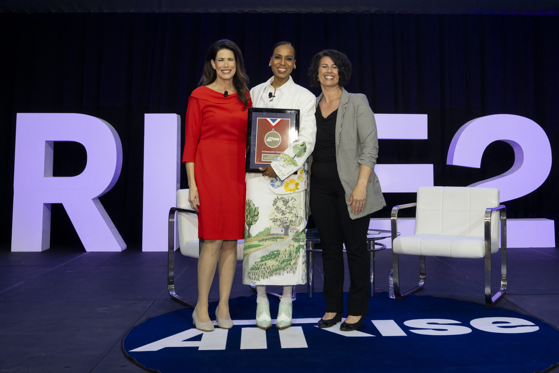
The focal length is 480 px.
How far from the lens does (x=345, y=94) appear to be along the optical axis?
2.43 m

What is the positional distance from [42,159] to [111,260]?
4.67 feet

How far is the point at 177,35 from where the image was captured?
5.88 m

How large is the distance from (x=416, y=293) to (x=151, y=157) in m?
3.19

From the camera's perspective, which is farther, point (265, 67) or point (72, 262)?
point (265, 67)

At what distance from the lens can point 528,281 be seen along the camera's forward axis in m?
3.58

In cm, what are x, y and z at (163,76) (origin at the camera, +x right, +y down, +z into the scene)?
(-141, -134, 579)

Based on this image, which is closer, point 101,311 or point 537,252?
point 101,311

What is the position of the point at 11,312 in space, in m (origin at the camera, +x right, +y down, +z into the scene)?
(-1.58, 0.74, 2.81)

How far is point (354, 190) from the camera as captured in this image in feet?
7.64

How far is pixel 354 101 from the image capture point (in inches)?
94.6

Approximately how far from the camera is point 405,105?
19.6 ft

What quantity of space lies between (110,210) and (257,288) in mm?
3917

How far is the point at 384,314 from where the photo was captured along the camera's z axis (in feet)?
8.92

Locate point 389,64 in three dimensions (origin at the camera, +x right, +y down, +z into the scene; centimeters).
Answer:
(138, -152, 594)

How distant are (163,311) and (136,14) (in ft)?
14.2

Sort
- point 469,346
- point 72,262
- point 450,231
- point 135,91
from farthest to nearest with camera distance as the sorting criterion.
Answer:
point 135,91 → point 72,262 → point 450,231 → point 469,346

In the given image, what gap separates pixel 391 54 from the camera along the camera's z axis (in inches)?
234

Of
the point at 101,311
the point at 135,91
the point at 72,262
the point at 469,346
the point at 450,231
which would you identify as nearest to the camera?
the point at 469,346

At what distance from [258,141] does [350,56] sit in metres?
3.98

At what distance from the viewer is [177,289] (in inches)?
135

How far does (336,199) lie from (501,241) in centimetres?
140

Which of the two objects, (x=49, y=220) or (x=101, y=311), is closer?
(x=101, y=311)
